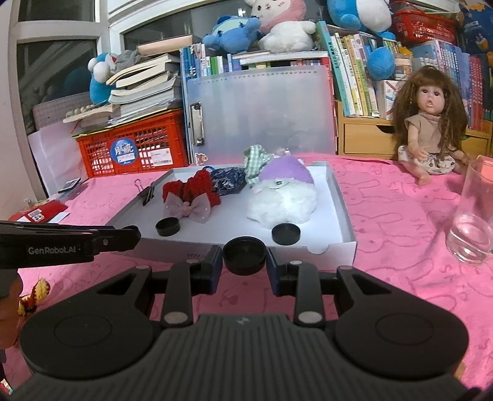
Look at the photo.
Judging by the photo, is the green checked cloth at x=255, y=158 more to the left or more to the right than the doll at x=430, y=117?
Answer:
left
Based on the image, is the tiny plush charm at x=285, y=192 less than 1.9 inches across?
Answer:
no
Horizontally in the photo, is the path from the doll to the tiny plush charm to the right or to the left?
Answer:
left
